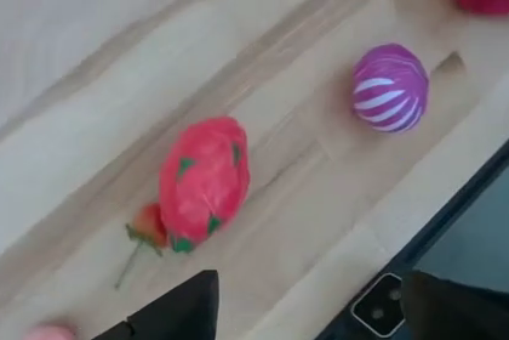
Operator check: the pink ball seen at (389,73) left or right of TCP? Confirmed: right.
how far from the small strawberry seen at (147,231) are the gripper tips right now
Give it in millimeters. The gap is 141 mm.
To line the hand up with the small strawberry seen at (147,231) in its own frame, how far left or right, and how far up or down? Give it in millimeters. You'd move 85 mm to the left and 25 mm down.
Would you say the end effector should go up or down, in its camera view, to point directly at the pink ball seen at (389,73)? Direction: up.
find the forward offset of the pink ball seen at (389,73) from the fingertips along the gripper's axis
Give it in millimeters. I'd say 146 mm.
